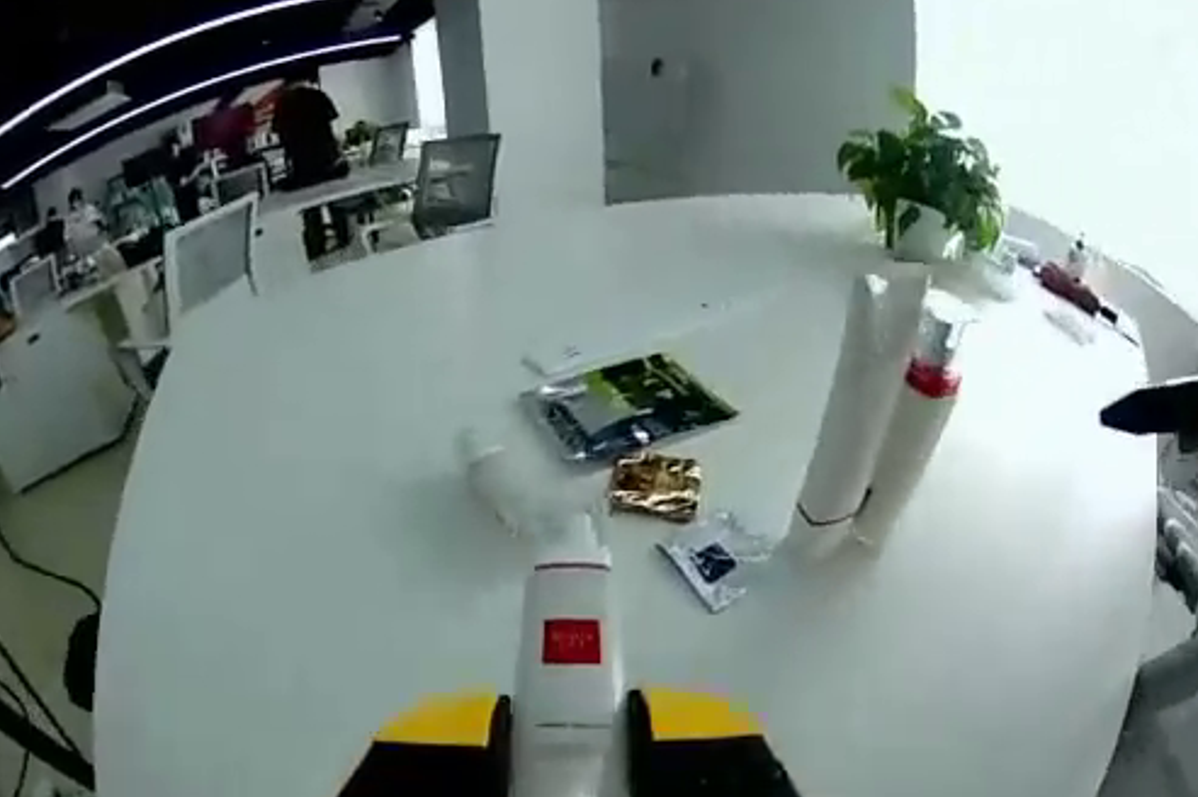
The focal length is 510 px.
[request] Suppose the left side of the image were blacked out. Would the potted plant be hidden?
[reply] no
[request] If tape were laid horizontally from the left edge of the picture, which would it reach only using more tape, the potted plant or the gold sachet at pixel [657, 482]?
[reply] the potted plant
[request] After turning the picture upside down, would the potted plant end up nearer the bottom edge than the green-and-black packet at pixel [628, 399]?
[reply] yes
